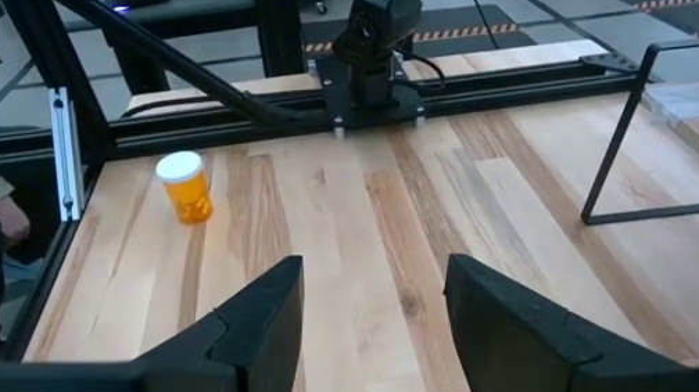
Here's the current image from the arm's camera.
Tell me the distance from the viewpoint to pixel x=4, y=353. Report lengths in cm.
36.2
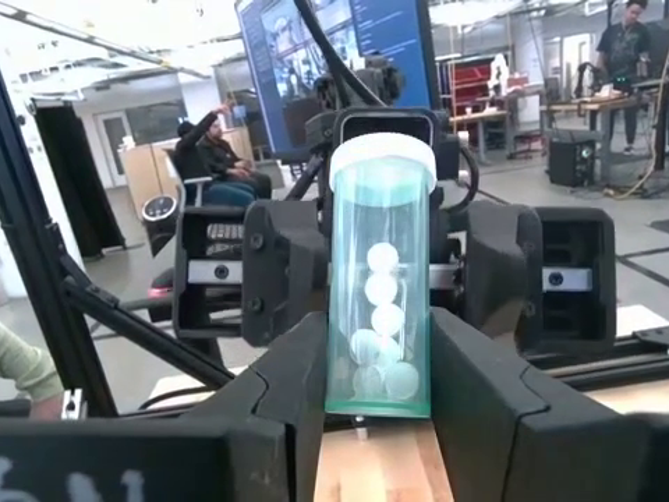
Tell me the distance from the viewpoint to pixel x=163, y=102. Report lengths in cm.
472.2
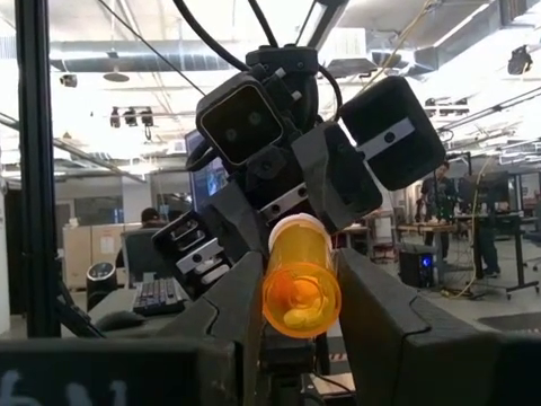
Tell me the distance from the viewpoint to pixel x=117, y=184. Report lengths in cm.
505.8
